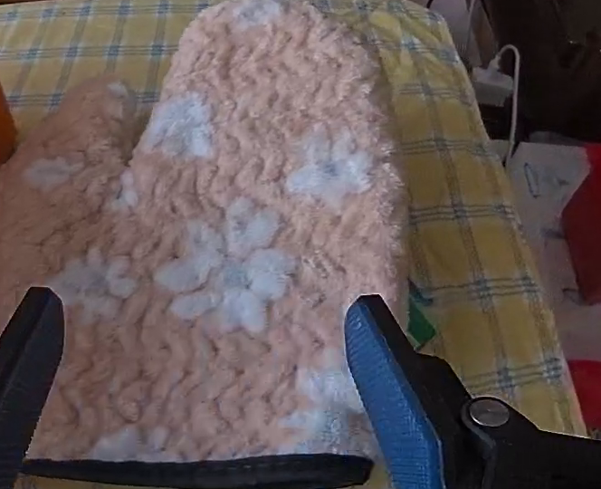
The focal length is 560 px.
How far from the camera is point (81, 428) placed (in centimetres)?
16.3

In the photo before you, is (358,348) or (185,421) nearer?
(358,348)

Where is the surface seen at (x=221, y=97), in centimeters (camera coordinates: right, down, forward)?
(-3.2, -6.0, 22.0)

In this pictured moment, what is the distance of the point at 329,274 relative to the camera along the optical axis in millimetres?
195

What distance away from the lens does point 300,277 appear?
19.7 centimetres

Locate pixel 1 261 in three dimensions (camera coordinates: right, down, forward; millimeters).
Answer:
(-110, 9, 186)

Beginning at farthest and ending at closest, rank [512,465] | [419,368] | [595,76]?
[595,76] > [419,368] > [512,465]

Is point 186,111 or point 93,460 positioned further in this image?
point 186,111

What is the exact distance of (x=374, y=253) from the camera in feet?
0.63

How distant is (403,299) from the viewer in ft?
0.62

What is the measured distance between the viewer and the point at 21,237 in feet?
0.62

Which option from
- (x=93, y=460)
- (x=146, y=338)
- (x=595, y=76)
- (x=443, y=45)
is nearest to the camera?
(x=93, y=460)

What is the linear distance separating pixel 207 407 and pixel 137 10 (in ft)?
1.00

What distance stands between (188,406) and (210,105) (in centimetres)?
11.8

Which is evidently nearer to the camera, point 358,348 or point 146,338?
point 358,348

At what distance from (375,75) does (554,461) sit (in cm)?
17.3

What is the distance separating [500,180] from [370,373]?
0.24 m

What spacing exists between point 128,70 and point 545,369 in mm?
299

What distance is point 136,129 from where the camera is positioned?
24.2cm

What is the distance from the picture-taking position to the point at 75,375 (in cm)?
17.2

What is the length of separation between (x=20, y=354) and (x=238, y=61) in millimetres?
173

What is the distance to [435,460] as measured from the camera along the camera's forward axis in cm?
7.5

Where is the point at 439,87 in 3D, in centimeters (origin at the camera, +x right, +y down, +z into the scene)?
(9.3, -9.9, 34.7)
